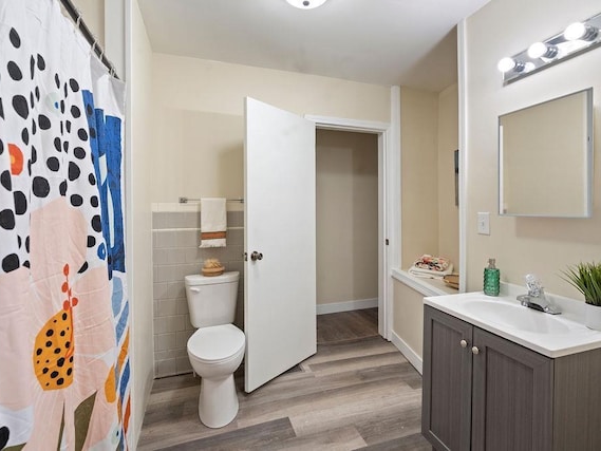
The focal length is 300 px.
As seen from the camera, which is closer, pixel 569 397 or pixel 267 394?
pixel 569 397

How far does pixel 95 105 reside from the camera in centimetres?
114

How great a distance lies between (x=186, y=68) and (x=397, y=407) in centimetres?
284

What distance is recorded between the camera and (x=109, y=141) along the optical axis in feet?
4.09

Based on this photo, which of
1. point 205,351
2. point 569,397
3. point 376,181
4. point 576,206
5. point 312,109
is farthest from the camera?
point 376,181

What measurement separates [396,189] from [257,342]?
176 centimetres

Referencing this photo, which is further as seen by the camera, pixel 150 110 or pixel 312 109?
pixel 312 109

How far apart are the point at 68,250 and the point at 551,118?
75.8 inches

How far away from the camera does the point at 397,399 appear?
1964 mm

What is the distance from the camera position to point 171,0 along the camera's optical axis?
67.7 inches

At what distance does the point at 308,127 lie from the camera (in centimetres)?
248

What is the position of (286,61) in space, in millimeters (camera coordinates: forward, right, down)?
(2363, -102, -1288)

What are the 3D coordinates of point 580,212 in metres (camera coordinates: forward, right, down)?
(1.20, 1.18, -0.05)

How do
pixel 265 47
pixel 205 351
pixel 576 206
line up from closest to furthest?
pixel 576 206 → pixel 205 351 → pixel 265 47

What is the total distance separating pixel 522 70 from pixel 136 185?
2.14 meters

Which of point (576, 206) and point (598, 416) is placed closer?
point (598, 416)

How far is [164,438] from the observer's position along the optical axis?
5.56 ft

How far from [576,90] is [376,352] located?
2.25m

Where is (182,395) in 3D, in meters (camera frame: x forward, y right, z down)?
(2.09, -0.80, 1.17)

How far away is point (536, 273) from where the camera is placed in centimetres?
142

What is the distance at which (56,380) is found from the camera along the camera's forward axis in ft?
2.63

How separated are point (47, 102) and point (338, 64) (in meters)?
2.10

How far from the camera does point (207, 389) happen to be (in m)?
1.81
